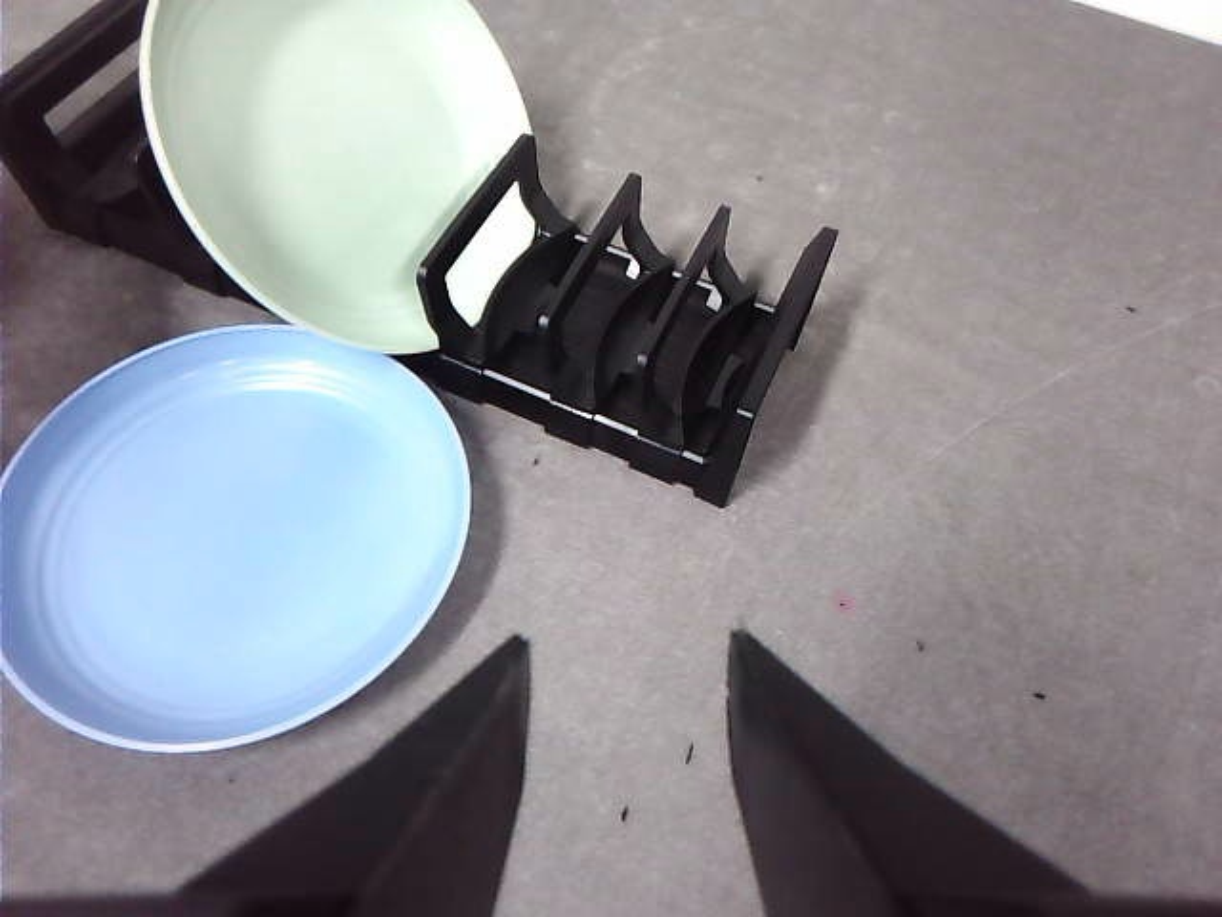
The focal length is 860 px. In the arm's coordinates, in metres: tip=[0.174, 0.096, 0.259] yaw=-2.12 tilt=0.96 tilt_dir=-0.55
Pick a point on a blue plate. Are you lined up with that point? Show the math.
Blue plate: at (220, 526)
Spot straight below the gripper: (625, 896)
Error right in the picture: about -0.181 m
Error up in the picture: about 0.144 m
Picture right, in the arm's axes = (cos(yaw), sin(yaw)) = (cos(-2.12), sin(-2.12)) = (-0.522, -0.853)
Picture up, in the arm's axes = (-sin(yaw), cos(yaw)) = (0.853, -0.522)
Move = error right * picture right + error up * picture up = -0.181 * (-0.522, -0.853) + 0.144 * (0.853, -0.522) = (0.217, 0.079) m
Goal = tip + move = (0.174, 0.096) + (0.217, 0.079) = (0.391, 0.175) m
Distance to move = sqrt(0.217^2 + 0.079^2) = 0.231 m
Lined up (within 0.02 m)? 0.231 >= 0.02, so no
